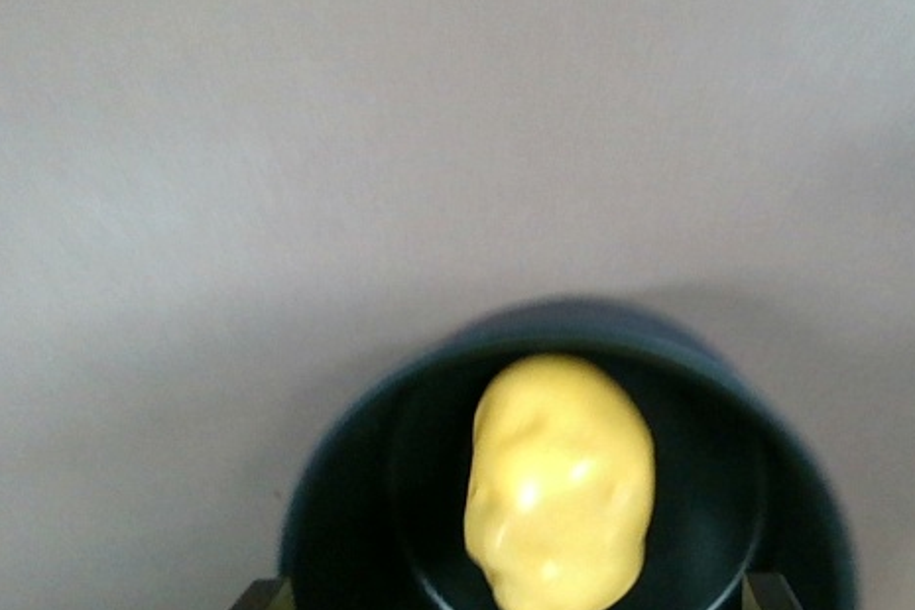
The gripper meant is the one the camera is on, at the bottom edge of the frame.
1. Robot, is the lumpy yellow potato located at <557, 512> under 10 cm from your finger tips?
Yes.
